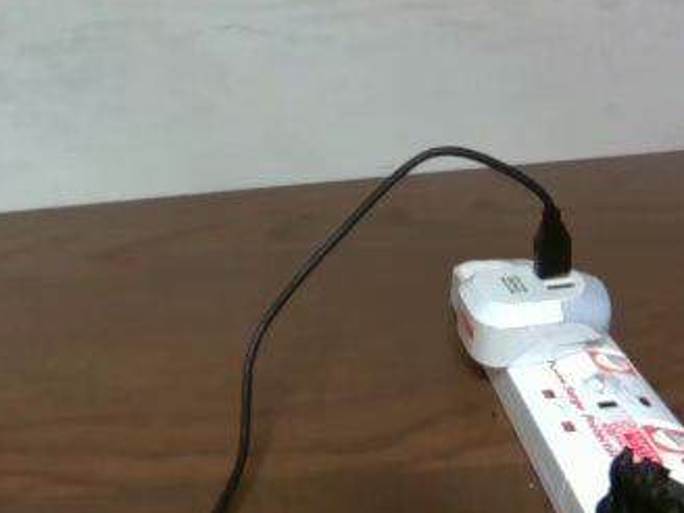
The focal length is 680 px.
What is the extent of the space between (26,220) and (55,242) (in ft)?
0.229

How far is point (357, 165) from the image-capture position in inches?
24.68

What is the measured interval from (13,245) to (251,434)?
324 mm

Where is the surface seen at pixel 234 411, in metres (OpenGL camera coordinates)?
(-0.059, -0.084, -0.359)

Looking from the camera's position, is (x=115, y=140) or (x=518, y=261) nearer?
(x=518, y=261)

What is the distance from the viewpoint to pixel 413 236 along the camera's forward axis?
1.725 feet

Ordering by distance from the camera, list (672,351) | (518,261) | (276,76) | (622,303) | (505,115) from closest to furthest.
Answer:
(518,261)
(672,351)
(622,303)
(276,76)
(505,115)

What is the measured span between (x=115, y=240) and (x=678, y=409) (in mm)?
411

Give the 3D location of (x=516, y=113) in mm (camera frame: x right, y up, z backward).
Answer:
(149, 124, -623)

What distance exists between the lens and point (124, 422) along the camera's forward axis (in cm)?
35.4

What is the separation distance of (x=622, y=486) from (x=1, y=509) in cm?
30.3

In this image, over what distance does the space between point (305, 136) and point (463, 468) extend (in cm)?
36.2

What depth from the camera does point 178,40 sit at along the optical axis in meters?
0.553

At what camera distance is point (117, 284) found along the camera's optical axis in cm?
48.3

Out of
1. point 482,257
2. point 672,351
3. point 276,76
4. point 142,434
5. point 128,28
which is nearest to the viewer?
point 142,434

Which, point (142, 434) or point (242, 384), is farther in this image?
point (242, 384)

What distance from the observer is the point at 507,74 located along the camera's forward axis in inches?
23.86

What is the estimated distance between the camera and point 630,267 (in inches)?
18.67

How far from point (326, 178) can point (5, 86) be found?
0.290 metres

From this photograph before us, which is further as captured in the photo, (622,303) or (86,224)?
(86,224)

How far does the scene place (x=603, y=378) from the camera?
338mm

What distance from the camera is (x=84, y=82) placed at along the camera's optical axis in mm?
557

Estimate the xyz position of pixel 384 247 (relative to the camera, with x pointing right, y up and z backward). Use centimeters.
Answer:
(3.0, 0.6, -51.2)
